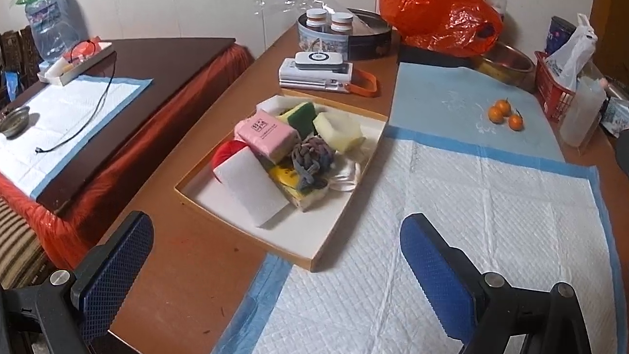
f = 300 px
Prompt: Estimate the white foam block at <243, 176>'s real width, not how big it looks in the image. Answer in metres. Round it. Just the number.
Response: 0.05

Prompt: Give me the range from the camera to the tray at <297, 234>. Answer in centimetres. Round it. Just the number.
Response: 34

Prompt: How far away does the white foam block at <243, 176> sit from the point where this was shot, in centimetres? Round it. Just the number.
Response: 35

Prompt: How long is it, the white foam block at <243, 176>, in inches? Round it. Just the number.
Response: 3

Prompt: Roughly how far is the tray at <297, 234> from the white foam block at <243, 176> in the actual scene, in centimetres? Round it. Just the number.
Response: 10

